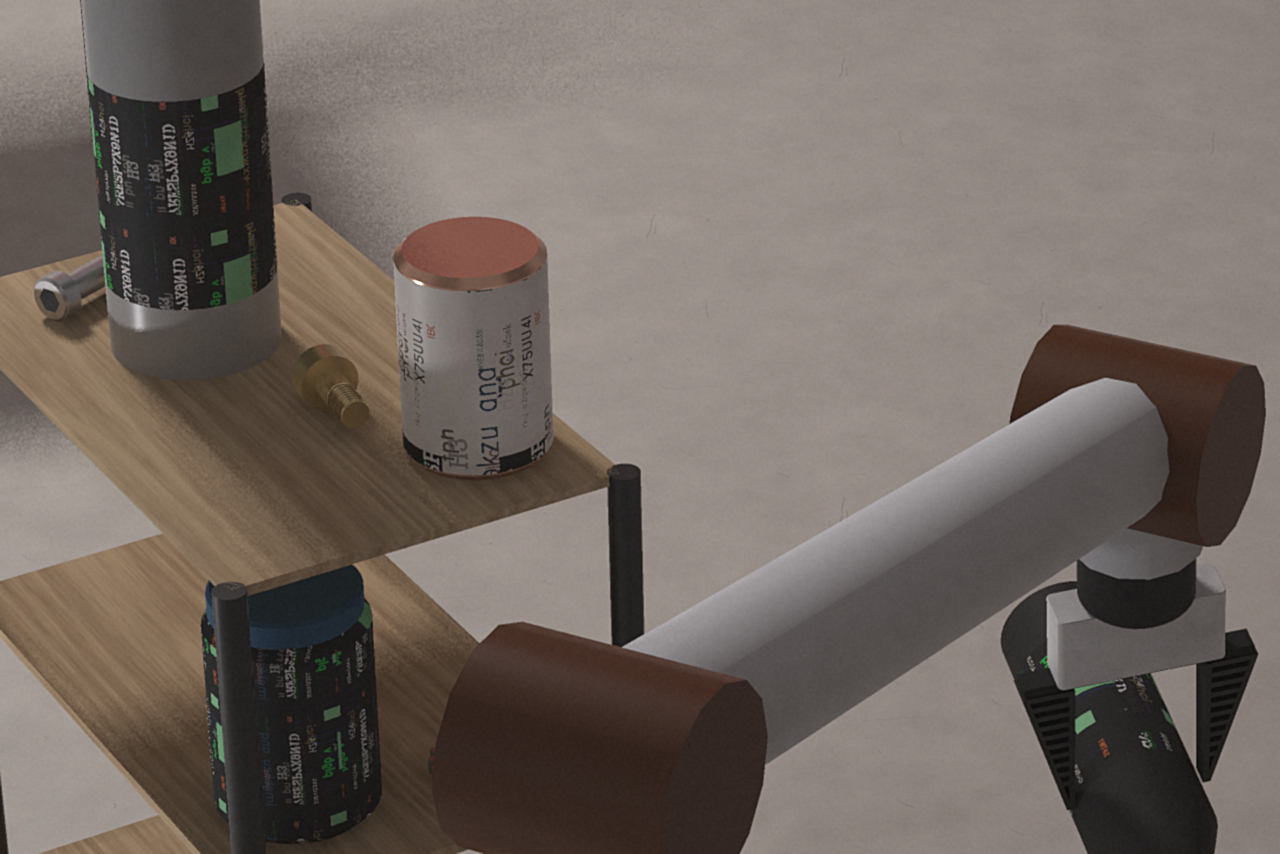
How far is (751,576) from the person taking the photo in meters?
2.088

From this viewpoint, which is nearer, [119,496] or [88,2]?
[88,2]

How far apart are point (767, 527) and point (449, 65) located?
0.856m

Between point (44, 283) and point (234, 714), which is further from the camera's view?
point (44, 283)

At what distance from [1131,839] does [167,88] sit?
28.61 inches

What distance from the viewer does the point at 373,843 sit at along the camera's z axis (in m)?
2.259

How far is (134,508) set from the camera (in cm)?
330.5

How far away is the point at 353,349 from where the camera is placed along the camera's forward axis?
2331mm

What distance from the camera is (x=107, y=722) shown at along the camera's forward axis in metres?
2.362

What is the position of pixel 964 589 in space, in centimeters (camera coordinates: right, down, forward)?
(15.5, 7.8, 217.1)

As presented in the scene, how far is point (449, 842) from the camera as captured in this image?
2.259 meters

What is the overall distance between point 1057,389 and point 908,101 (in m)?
1.501

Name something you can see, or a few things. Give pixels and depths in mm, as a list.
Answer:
- bolt [330,384]: 2252 mm

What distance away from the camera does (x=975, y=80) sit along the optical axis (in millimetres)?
3930

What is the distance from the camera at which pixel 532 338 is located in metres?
2.183

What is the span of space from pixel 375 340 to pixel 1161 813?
551 millimetres

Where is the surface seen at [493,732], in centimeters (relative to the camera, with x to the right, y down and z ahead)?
(-6.2, 12.8, 191.3)

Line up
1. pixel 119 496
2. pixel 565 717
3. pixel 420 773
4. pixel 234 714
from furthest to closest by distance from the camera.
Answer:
pixel 119 496 > pixel 420 773 > pixel 234 714 > pixel 565 717
